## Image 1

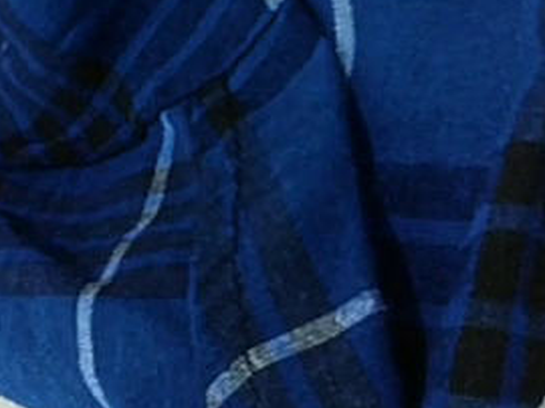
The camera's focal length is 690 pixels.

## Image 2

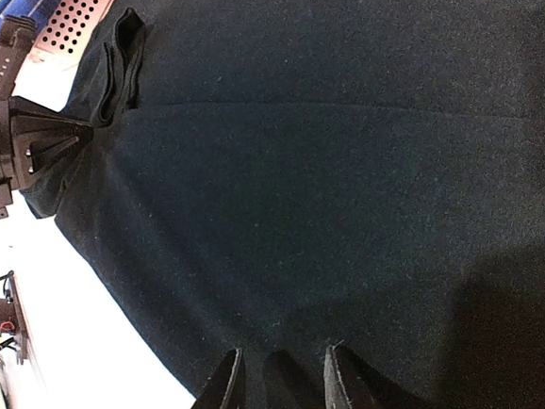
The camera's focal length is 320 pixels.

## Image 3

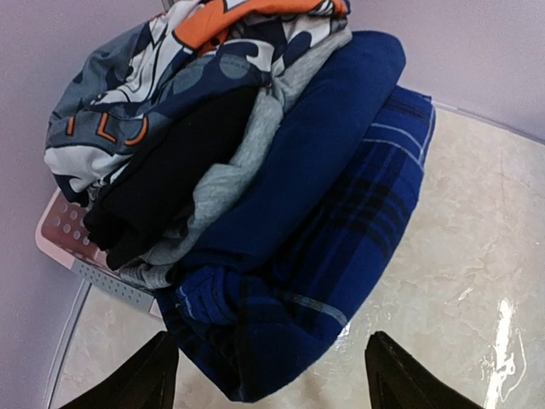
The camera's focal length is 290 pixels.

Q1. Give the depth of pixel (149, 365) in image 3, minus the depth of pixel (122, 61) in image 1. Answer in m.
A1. -0.05 meters

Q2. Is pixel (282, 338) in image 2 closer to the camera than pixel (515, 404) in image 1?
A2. no

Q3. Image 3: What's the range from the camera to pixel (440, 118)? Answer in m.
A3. about 0.33 meters

